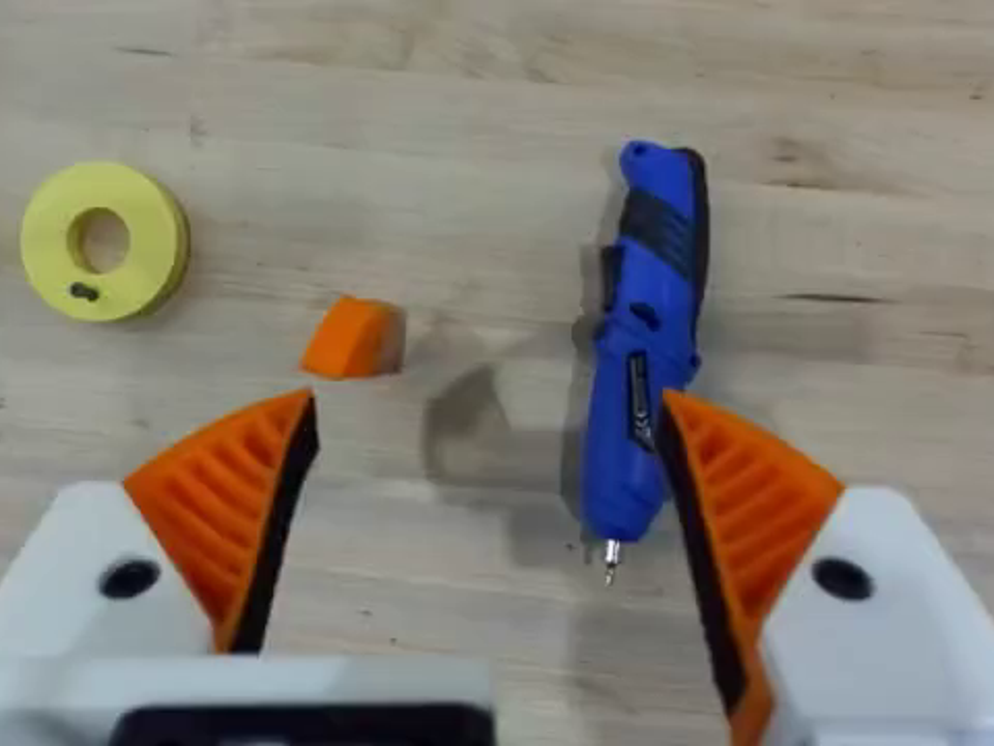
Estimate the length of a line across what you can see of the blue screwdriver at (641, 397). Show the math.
Physical size ≈ 19.5 cm
Opposite edges: (627, 541), (667, 149)
Size in pixels = √((667 - 627)² + (541 - 149)²) = 394 px
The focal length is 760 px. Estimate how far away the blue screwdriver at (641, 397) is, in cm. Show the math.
Depth = focal length · physical size / size in pixels = 760 · 19.5 / 394 = 37.6 cm
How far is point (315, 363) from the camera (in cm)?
33.4
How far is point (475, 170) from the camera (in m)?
0.416
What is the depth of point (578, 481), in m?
0.413
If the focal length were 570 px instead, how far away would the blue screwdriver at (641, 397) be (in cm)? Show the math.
Depth = focal length · physical size / size in pixels = 570 · 19.5 / 394 = 28.2 cm
